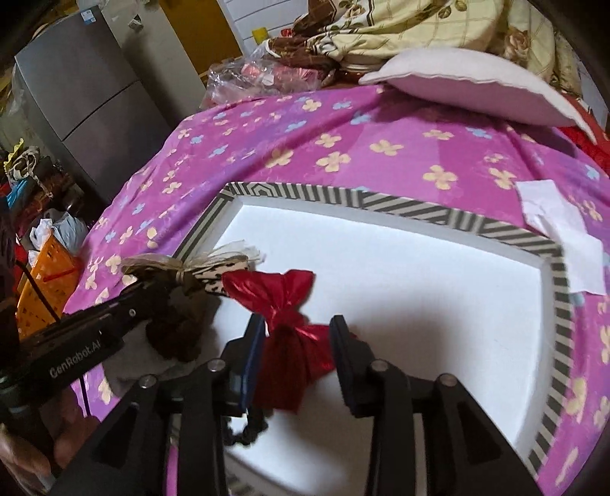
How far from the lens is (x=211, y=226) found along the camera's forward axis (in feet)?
0.77

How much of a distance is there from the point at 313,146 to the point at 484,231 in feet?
0.82

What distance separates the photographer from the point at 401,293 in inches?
6.12

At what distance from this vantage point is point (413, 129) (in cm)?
26.6

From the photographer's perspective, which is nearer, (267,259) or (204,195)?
(267,259)

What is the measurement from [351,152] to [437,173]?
11.1 centimetres

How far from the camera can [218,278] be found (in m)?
0.19

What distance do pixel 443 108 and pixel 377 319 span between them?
0.39 metres

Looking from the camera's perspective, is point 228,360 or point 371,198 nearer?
point 228,360

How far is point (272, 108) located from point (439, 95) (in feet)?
1.22

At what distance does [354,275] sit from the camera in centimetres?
17.6

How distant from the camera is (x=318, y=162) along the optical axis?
0.27 metres

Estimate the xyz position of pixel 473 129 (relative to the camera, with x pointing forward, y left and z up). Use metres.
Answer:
(0.236, -0.277, 0.204)

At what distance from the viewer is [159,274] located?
0.570 ft

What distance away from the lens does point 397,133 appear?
268mm

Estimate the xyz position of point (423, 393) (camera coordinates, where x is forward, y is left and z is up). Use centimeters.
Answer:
(6.5, -4.7, -4.8)

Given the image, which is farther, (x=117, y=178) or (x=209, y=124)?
(x=117, y=178)

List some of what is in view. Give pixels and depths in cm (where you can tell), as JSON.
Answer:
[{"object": "shallow white box", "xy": [400, 290], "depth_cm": 15.7}, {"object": "red bow", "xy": [290, 328], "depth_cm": 14.8}, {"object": "pillow", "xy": [469, 92]}]
